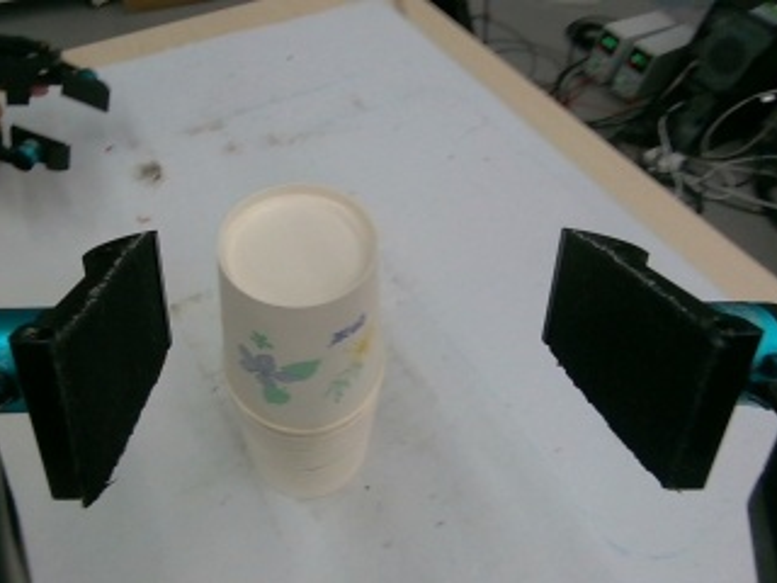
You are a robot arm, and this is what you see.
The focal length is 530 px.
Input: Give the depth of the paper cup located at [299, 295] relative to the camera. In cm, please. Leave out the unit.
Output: 16.5
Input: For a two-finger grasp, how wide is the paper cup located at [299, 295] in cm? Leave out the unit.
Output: 5.5
